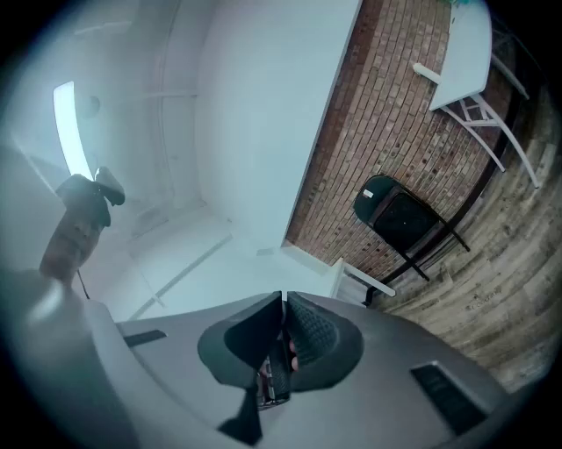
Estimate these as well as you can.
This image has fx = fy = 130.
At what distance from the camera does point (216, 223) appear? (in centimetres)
Point (216, 223) sits about 187.3 centimetres away.
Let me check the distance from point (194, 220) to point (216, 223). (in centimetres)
roughly 36.6 centimetres
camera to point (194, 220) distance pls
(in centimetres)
Depth: 181.6 centimetres.
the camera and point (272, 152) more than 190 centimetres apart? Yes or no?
no
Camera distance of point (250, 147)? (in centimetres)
About 115.0 centimetres from the camera.
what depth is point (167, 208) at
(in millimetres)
1632 millimetres or so.
